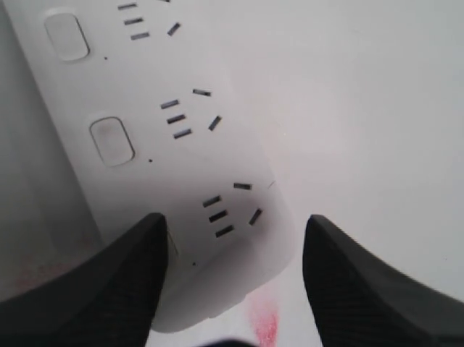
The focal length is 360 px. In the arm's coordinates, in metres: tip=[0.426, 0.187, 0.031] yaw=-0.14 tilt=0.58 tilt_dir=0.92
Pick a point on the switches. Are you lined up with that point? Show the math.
Switches: at (112, 141)
Where the gripper would land: (218, 251)
Gap right in the image: about -0.041 m
Gap up in the image: about 0.041 m
Image right, in the arm's axes = (cos(yaw), sin(yaw)) = (cos(-0.14), sin(-0.14)) = (0.990, -0.140)
Image up, in the arm's axes = (-sin(yaw), cos(yaw)) = (0.140, 0.990)
Move = gap right * image right + gap up * image up = -0.041 * (0.990, -0.140) + 0.041 * (0.140, 0.990) = (-0.035, 0.046) m
Goal = tip + move = (0.426, 0.187) + (-0.035, 0.046) = (0.391, 0.233) m
Distance to move = sqrt((-0.035)^2 + 0.046^2) = 0.058 m
Lined up (within 0.02 m)? 0.058 >= 0.02, so no
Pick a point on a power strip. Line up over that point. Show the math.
Power strip: at (218, 181)
Where the gripper would land: (218, 251)
Gap right in the image: about 0.000 m
Gap up in the image: about 0.027 m
Image right, in the arm's axes = (cos(yaw), sin(yaw)) = (cos(-0.14), sin(-0.14)) = (0.990, -0.140)
Image up, in the arm's axes = (-sin(yaw), cos(yaw)) = (0.140, 0.990)
Move = gap right * image right + gap up * image up = 0.000 * (0.990, -0.140) + 0.027 * (0.140, 0.990) = (0.004, 0.027) m
Goal = tip + move = (0.426, 0.187) + (0.004, 0.027) = (0.430, 0.214) m
Distance to move = sqrt(0.004^2 + 0.027^2) = 0.027 m
Already lined up (within 0.02 m)? 0.027 >= 0.02, so no
